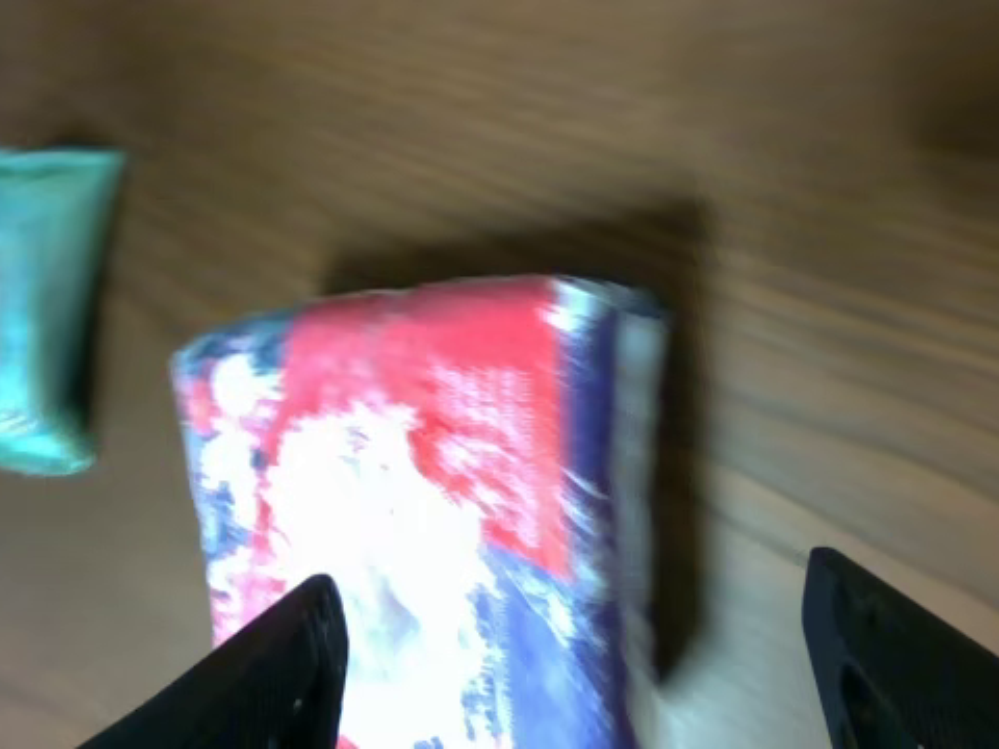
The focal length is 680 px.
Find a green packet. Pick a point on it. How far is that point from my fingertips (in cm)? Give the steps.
Where the fingertips would meet: pixel (552, 619), depth ≈ 9.5 cm
Green packet: pixel (3, 211), depth ≈ 22.7 cm
Forward = object depth − fingertip depth = 22.7 − 9.5 = 13.2 cm
Right of the fingertips ≈ -18.6 cm
Down from the fingertips ≈ -8.9 cm
Distance = √(forward² + right² + down²) = √(13.2² + (-18.6)² + (-8.9)²) = 24.5 cm
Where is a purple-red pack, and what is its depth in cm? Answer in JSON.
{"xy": [419, 423], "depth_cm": 15.6}
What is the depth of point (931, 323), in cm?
16.9
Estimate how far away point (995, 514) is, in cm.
16.9
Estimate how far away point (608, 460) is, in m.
0.149
